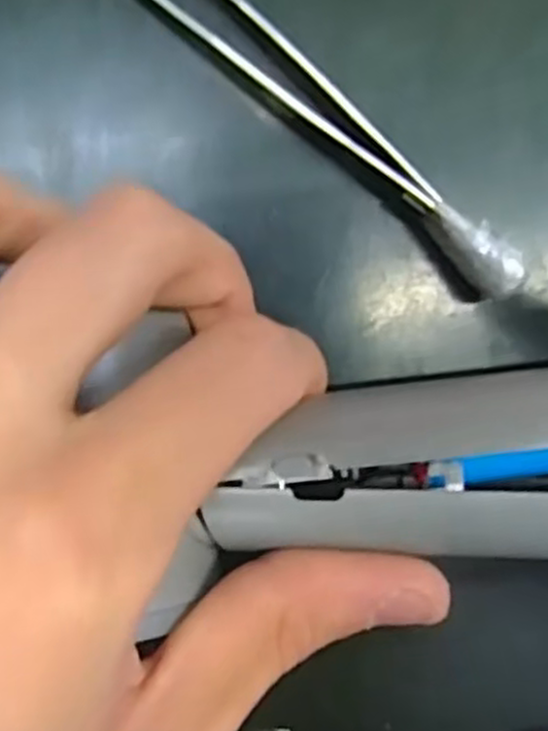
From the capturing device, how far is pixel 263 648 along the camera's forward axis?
12.0 cm

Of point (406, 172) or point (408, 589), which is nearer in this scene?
point (408, 589)

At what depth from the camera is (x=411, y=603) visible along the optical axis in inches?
4.93

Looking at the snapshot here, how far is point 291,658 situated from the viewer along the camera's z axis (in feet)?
0.396

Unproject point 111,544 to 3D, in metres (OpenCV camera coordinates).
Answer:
(-0.020, 0.022, 0.091)

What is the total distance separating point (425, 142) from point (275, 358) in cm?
8.8

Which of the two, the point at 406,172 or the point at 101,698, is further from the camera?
the point at 406,172

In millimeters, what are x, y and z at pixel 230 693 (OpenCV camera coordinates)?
(-7, 51, 117)

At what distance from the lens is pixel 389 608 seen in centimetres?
12.5

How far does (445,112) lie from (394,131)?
12mm

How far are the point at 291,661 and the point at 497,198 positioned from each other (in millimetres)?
115

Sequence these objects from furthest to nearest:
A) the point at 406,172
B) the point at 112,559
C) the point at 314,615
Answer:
the point at 406,172
the point at 314,615
the point at 112,559

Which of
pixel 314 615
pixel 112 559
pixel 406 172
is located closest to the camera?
pixel 112 559

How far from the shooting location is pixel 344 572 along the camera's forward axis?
0.125 m

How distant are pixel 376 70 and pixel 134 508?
127 millimetres

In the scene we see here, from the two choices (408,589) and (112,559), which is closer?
(112,559)

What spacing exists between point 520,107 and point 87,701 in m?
0.156

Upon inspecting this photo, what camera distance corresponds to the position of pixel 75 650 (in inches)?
3.48

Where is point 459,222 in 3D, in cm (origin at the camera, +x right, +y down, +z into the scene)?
(3.9, -3.0, 16.5)

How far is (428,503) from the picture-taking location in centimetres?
12.8

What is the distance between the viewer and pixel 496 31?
0.592 ft

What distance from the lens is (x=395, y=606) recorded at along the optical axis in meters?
0.125

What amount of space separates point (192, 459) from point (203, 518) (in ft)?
0.081
